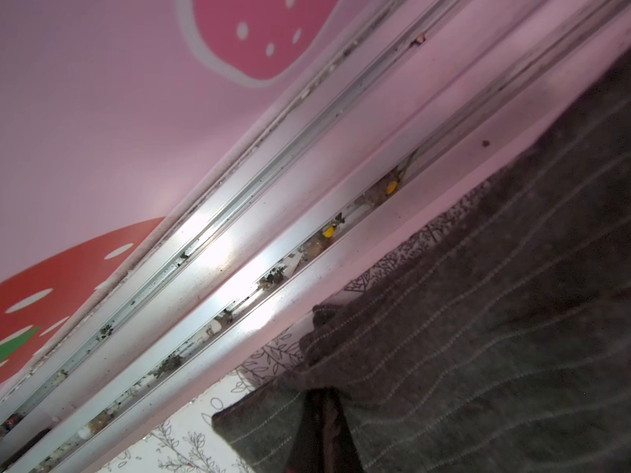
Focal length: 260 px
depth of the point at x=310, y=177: 107 mm
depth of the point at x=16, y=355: 147 mm
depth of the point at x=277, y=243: 111 mm
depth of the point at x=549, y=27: 80 mm
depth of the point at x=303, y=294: 109 mm
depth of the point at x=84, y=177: 75 mm
